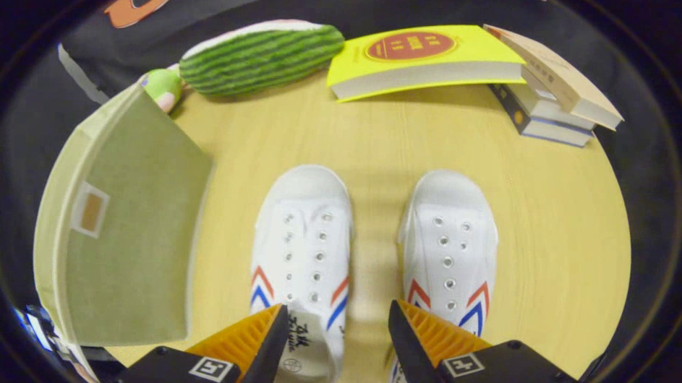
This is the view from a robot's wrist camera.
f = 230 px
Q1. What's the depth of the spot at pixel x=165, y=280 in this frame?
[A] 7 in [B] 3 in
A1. A

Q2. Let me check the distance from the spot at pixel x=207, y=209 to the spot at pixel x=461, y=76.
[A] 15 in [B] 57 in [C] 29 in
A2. A

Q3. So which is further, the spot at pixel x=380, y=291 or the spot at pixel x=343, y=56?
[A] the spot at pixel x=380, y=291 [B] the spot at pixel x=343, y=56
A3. B

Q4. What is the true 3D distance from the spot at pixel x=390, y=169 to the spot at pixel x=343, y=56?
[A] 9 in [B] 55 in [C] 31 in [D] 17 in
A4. A

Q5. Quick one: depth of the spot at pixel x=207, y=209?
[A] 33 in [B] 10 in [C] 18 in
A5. B

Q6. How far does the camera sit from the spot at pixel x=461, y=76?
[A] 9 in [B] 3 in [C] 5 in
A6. A

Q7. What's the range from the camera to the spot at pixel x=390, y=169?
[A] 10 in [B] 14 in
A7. A

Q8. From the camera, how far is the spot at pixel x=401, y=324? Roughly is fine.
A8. 4 in.

